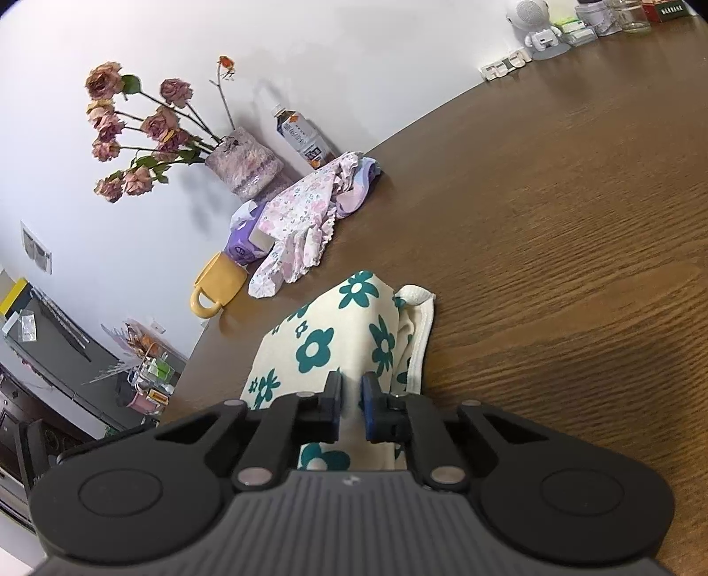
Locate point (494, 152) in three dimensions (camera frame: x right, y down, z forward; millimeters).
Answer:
(156, -161, 312)

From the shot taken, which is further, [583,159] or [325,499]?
[583,159]

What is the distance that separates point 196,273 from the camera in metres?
1.178

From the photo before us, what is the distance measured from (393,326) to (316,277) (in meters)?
0.246

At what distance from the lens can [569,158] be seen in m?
0.220

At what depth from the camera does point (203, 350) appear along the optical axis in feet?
1.873

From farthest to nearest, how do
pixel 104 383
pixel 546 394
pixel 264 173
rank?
pixel 104 383 > pixel 264 173 > pixel 546 394

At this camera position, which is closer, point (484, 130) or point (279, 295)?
point (484, 130)

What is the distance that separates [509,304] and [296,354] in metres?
0.130

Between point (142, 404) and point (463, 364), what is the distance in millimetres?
2590

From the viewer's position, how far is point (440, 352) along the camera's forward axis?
0.201m

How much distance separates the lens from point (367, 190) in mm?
472

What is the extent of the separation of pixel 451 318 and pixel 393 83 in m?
0.578

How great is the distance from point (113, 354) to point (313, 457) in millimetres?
3006

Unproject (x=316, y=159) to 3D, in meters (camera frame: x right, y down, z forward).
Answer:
(-0.078, -0.302, 0.669)

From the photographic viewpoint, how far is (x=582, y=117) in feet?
0.778

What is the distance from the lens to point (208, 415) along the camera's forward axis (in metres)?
0.078

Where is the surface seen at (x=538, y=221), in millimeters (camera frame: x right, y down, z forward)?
(135, -56, 207)

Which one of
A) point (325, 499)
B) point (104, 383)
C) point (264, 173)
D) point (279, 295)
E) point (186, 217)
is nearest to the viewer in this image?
point (325, 499)

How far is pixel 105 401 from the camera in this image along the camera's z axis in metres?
2.136

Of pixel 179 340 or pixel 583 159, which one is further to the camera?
pixel 179 340

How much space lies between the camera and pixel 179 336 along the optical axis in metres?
1.627

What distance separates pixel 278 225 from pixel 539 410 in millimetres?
516
